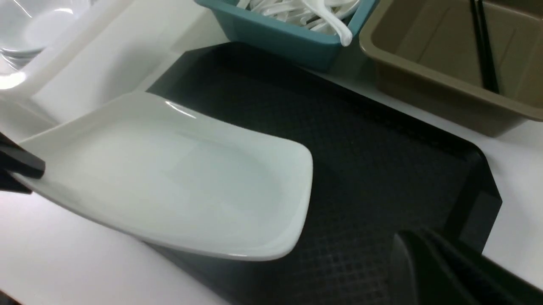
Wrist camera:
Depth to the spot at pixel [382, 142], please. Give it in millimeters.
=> 485 mm
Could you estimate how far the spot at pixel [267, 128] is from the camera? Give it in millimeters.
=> 503 mm
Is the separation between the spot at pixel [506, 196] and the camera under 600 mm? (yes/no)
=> Yes
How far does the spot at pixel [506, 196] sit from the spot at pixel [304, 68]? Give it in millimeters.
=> 304 mm
